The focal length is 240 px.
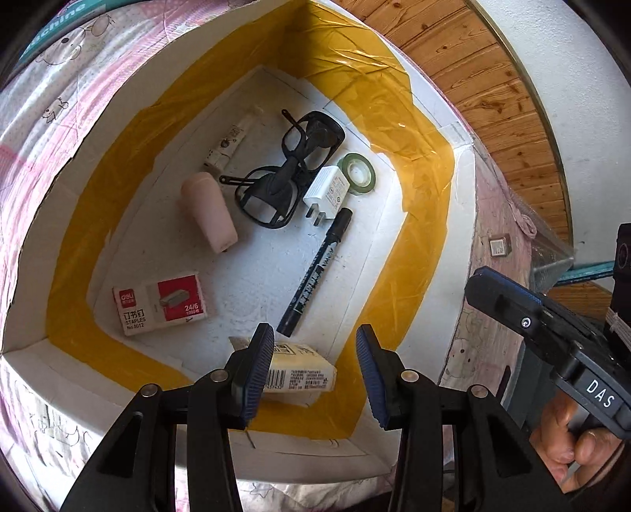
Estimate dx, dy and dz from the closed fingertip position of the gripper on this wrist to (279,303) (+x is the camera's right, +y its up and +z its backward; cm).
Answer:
(-3.2, 0.3, -7.8)

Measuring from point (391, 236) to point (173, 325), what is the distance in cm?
22.1

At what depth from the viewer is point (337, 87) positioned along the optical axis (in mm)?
201

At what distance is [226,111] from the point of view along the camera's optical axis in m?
0.179

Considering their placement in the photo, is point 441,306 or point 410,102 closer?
point 441,306

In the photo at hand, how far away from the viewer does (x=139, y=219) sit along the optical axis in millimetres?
147

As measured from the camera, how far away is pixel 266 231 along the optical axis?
205 mm

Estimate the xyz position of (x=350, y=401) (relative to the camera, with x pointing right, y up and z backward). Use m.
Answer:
(0.029, -0.111, -0.177)

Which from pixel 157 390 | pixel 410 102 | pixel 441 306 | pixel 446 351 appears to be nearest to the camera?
pixel 157 390

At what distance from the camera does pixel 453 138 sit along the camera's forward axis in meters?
0.196

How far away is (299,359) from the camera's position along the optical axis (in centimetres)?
16.3

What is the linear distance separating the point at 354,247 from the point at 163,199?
0.617 ft

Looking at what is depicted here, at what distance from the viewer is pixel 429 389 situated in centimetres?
6.7

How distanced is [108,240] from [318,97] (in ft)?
0.810

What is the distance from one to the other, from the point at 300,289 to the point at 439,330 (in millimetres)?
122

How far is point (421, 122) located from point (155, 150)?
0.243 metres

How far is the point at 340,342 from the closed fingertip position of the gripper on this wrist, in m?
0.109

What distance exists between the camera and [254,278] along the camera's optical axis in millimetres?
199

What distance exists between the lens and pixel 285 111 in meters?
0.208

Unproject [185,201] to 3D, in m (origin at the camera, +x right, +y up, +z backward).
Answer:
(-0.090, 0.046, -0.146)

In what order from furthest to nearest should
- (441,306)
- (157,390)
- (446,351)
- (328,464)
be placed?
(441,306), (446,351), (328,464), (157,390)

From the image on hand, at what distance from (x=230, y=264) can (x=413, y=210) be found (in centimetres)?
18.4

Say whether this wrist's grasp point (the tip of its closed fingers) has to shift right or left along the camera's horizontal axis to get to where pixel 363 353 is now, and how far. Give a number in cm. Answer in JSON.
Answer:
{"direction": "right", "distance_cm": 2.2}

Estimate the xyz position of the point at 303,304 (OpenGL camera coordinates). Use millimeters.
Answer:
(-11, -33, -213)

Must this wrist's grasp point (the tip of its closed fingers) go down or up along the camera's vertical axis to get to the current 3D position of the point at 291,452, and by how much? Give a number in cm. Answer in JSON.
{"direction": "down", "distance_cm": 6.6}

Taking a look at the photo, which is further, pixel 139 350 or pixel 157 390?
pixel 139 350

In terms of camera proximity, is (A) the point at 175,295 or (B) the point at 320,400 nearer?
(A) the point at 175,295
